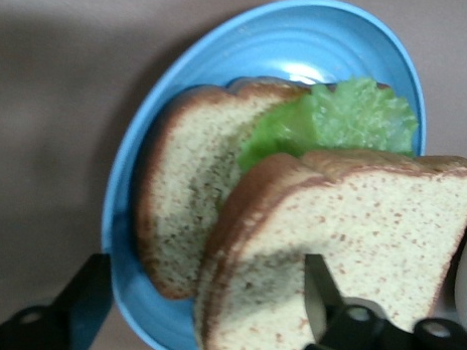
The lateral and vertical move bringing the gripper in line with the blue plate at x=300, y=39 is 5 cm to the right and 10 cm up.
For the fingertips to be even with the blue plate, the arm must advance 5 cm.
